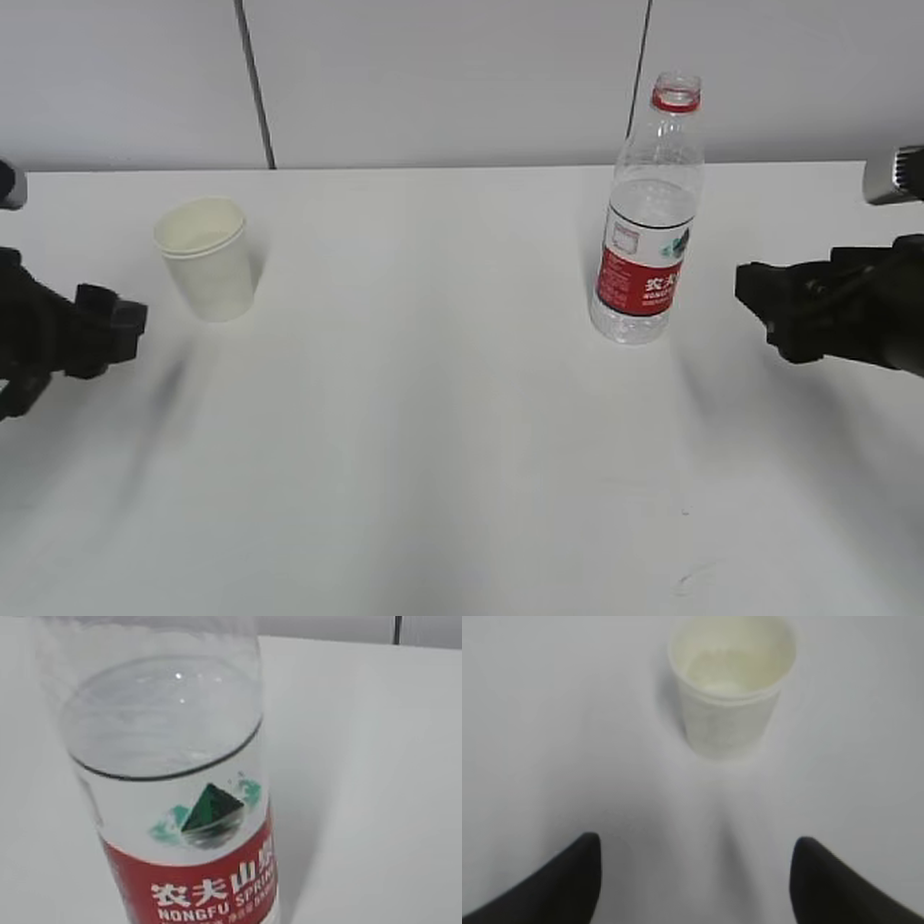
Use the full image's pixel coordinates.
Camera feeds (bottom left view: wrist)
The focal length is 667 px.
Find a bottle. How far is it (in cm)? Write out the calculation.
Location: (173, 773)
Opposite edges: (79, 780), (261, 746)
Span in the image = √((261 − 79)² + (780 − 746)²) = 185 px
Physical span ≈ 5.4 cm
Depth = focal length × physical span / span in the image = 667 × 5.4 / 185 = 19.5 cm
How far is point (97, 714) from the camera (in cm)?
16.7
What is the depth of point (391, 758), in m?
0.374
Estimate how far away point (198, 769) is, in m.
0.187
